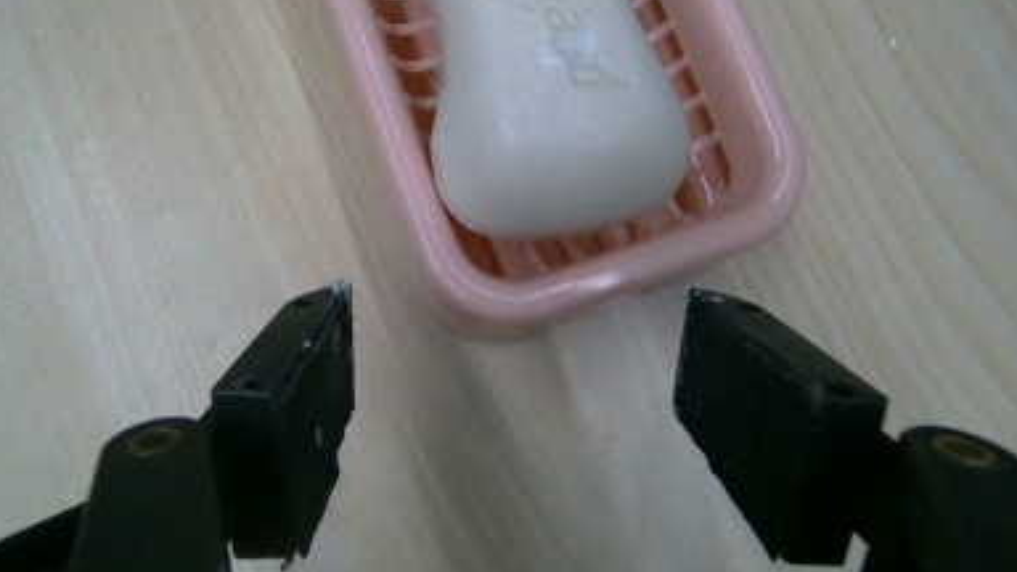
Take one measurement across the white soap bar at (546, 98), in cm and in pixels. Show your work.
Physical size: about 4.4 cm
Endpoints: (440, 104), (672, 91)
Size in the image = sqrt((672 - 440)^2 + (104 - 91)^2) = 232 px
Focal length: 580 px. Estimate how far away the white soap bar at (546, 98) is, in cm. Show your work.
Depth = focal length * physical size / size in the image = 580 * 4.4 / 232 = 11.0 cm
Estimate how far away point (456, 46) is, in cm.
11.0
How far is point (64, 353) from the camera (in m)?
0.135
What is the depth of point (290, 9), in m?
0.152
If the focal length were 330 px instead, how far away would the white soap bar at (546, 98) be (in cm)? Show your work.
Depth = focal length * physical size / size in the image = 330 * 4.4 / 232 = 6.3 cm
